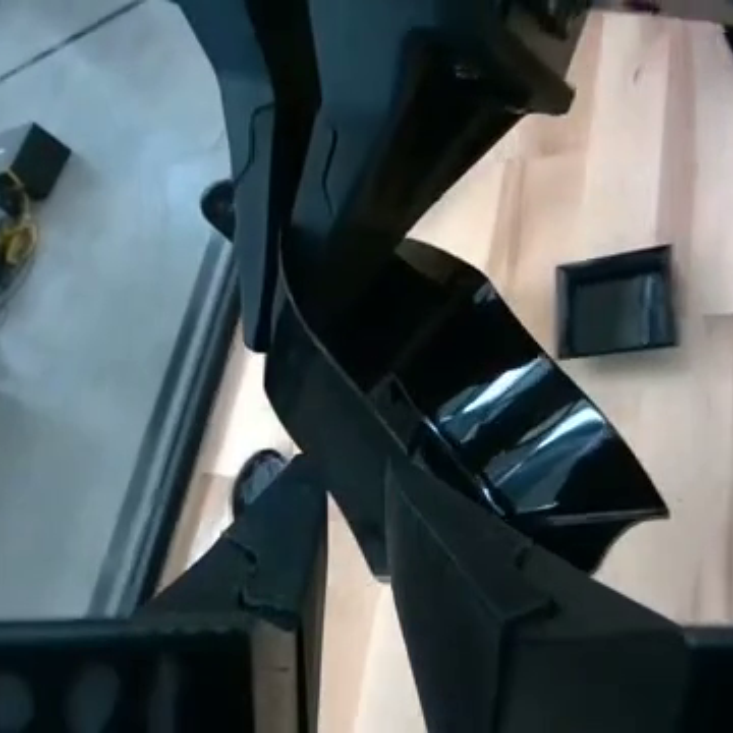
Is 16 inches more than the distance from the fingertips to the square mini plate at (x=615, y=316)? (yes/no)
Yes.
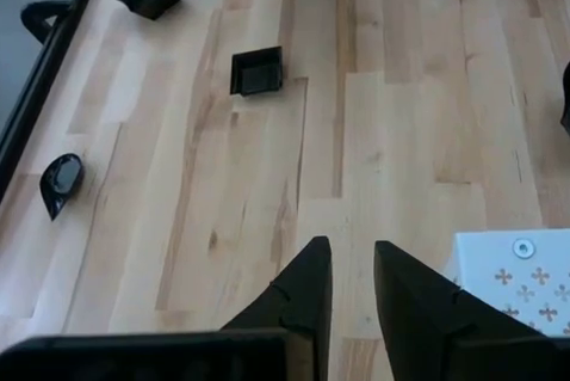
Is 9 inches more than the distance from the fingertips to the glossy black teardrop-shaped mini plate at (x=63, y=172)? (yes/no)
No.
